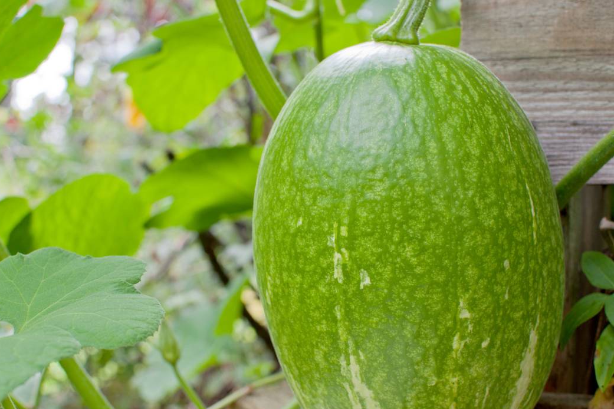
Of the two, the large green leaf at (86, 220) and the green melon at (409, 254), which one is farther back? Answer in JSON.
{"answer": "large green leaf"}
